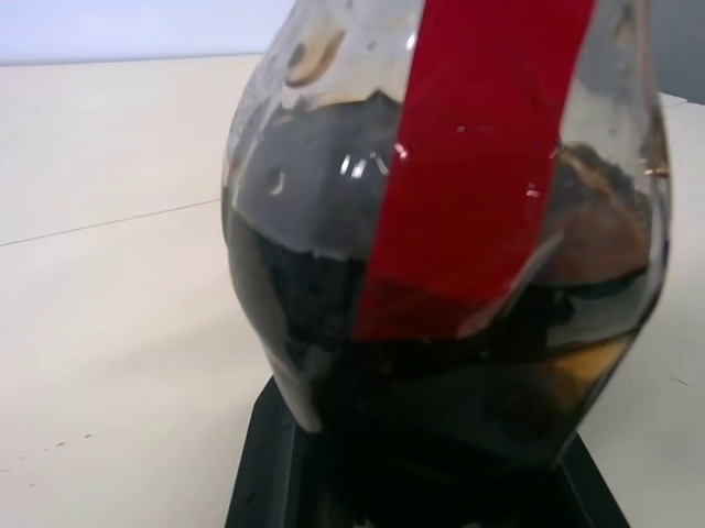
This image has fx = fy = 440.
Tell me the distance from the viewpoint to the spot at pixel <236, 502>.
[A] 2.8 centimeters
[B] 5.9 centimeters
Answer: [B]
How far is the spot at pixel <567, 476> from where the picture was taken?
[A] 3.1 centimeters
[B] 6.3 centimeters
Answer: [B]
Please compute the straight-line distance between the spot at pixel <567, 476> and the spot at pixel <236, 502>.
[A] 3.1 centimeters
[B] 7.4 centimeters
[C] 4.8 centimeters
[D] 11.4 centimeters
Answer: [C]
